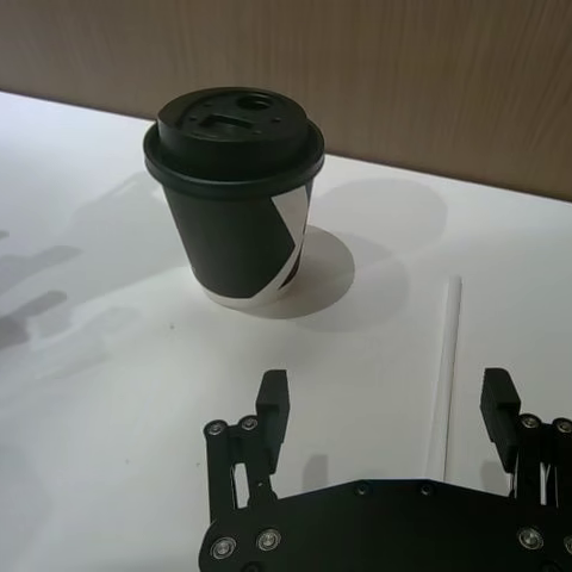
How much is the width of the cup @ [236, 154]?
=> 0.082 m
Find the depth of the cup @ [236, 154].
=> 0.210 m
